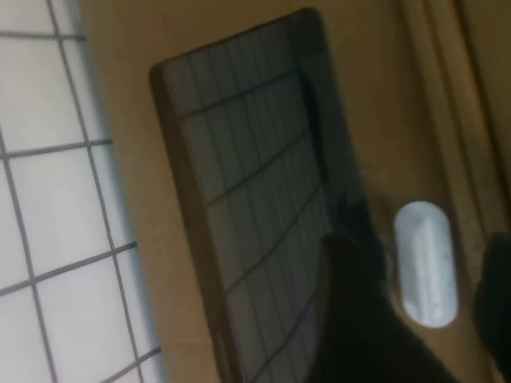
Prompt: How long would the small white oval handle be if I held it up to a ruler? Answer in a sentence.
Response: At its longest, the small white oval handle measures roughly 0.039 m.

